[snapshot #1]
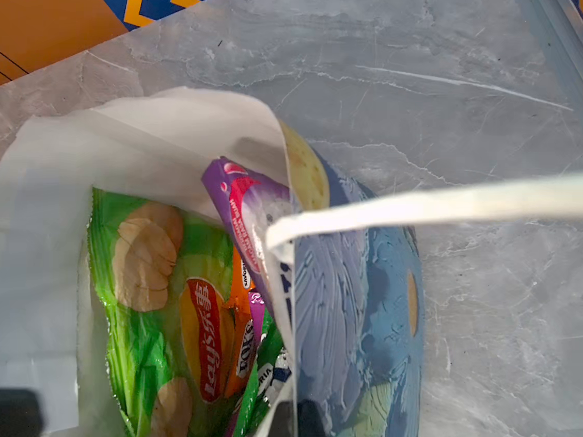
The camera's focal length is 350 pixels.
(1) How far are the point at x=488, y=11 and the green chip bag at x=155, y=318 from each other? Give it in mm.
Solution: It's about 464 millimeters.
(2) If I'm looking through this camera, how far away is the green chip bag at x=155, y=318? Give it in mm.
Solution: Estimated at 207 millimeters.
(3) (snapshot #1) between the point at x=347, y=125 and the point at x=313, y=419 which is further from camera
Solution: The point at x=347, y=125 is further.
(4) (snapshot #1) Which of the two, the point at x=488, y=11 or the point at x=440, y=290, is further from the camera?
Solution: The point at x=488, y=11.
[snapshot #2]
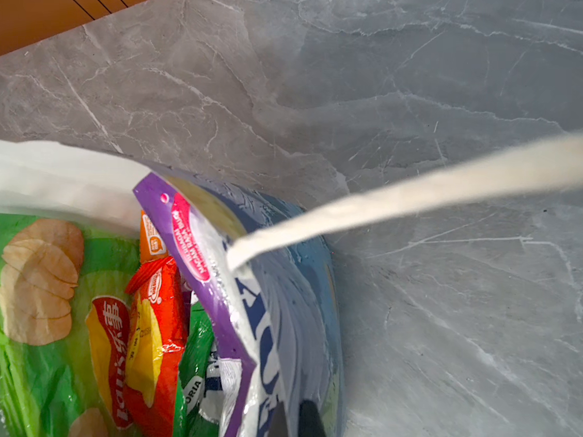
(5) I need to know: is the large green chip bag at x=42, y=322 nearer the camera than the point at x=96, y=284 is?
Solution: Yes
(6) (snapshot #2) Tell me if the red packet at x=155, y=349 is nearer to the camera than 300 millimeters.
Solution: Yes
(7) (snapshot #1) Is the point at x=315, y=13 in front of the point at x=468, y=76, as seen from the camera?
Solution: No
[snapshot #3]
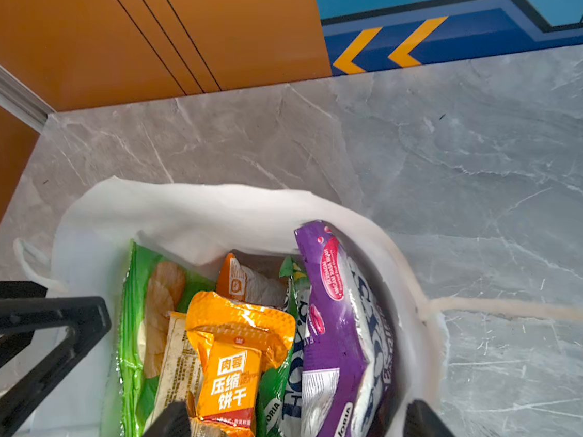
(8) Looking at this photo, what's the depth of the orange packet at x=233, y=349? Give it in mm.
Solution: I'd estimate 208 millimeters.
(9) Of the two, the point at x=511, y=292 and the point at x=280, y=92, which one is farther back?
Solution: Probably the point at x=280, y=92.
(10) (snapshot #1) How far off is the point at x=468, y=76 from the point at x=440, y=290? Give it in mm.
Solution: My estimate is 228 millimeters.
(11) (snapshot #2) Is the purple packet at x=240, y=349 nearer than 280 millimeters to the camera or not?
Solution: Yes
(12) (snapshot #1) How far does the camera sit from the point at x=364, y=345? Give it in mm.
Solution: It's roughly 127 millimeters from the lens.
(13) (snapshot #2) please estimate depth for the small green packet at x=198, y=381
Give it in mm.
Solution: 176 millimeters.
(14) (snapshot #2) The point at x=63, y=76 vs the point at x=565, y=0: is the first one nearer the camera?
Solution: No
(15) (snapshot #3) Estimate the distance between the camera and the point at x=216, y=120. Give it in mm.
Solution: Looks like 573 millimeters.
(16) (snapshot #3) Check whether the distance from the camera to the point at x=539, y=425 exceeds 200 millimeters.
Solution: Yes
